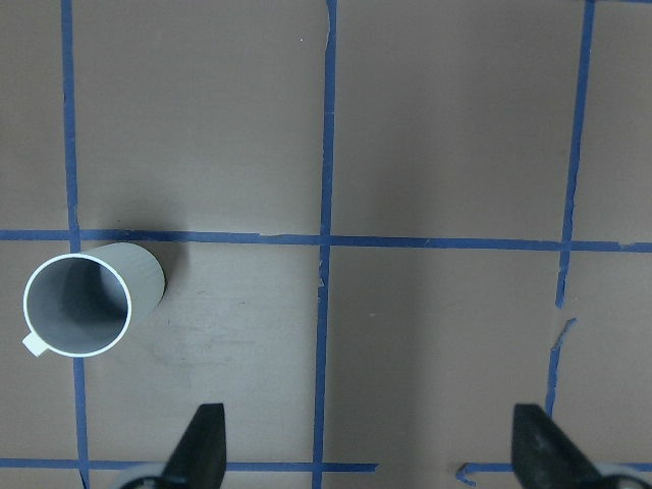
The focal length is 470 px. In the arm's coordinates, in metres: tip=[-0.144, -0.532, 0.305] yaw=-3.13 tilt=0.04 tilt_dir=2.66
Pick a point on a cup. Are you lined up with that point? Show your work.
Cup: pixel (83, 300)
Going straight down, the gripper lands at: (331, 266)
Error right in the picture ≈ -0.234 m
Error up in the picture ≈ -0.025 m
Picture right, in the arm's axes = (cos(yaw), sin(yaw)) = (cos(-3.13), sin(-3.13)) = (-1.000, -0.012)
Picture up, in the arm's axes = (-sin(yaw), cos(yaw)) = (0.012, -1.000)
Move = error right × picture right + error up × picture up = -0.234 × (-1.000, -0.012) + (-0.025) × (0.012, -1.000) = (0.234, 0.028) m
Goal = tip + move = (-0.144, -0.532) + (0.234, 0.028) = (0.090, -0.504) m
Distance to move = √(0.234² + 0.028²) = 0.236 m
Lined up (within 0.02 m)? 0.236 ≥ 0.02, so no
